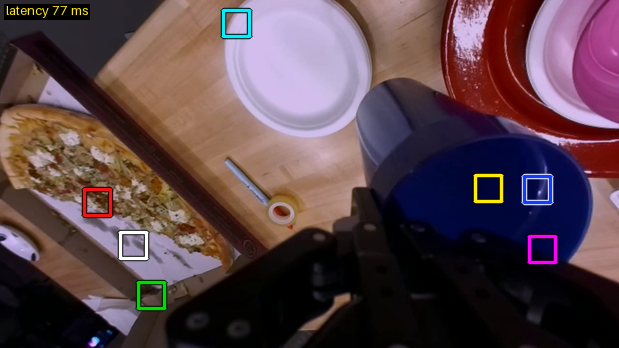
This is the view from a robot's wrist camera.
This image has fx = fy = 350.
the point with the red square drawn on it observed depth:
652 millimetres
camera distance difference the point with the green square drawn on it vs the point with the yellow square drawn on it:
651 millimetres
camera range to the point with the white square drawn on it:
745 millimetres
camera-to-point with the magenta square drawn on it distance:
175 millimetres
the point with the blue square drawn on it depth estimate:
174 millimetres
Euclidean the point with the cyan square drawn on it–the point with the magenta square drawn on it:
310 millimetres
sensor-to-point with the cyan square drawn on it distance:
343 millimetres
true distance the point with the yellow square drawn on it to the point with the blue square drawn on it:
23 millimetres
